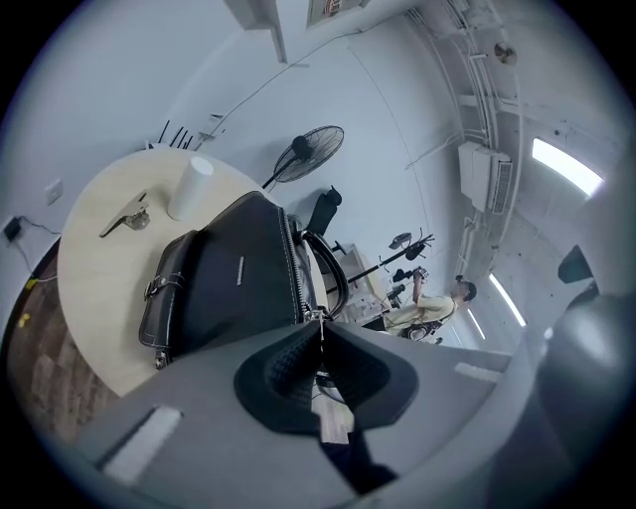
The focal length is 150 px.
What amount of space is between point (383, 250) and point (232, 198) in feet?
8.972

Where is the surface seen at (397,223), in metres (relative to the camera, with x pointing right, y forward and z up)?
(1.328, 2.375, 0.461)

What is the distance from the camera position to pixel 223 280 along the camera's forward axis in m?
0.155

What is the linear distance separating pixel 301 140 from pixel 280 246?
4.743 feet

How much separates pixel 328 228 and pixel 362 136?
134.1cm

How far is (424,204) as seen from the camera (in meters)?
2.147

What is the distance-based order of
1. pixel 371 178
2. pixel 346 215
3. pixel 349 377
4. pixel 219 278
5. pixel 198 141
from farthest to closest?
pixel 346 215 → pixel 371 178 → pixel 198 141 → pixel 219 278 → pixel 349 377

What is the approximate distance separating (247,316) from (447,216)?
3.436m

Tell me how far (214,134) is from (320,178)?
51.48 inches

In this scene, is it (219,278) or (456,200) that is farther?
(456,200)

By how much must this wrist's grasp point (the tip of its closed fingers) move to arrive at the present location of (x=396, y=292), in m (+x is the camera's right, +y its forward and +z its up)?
(2.160, 3.829, -1.169)

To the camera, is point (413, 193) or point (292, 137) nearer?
point (292, 137)

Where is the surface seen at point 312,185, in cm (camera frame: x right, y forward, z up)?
(-9.6, 180.4, 81.8)

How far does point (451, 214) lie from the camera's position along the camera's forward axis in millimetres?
2319

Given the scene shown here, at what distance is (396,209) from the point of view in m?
2.182

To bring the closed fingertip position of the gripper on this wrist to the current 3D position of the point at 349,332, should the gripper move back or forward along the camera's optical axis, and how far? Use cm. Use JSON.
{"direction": "back", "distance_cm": 2.6}

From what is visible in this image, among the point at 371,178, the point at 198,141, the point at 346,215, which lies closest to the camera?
the point at 198,141

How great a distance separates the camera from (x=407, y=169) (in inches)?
68.57

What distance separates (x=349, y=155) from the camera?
1.585 meters

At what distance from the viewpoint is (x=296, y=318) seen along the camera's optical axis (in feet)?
0.411

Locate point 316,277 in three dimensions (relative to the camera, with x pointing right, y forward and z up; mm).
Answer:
(-20, 812, -152)

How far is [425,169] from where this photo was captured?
1.741 meters

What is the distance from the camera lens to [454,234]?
8.857ft

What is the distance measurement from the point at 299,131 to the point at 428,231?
2782 mm

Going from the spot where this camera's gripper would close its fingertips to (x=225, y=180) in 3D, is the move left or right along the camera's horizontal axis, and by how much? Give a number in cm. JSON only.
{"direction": "left", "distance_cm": 43.8}

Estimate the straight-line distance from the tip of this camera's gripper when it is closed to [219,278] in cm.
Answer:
13.8
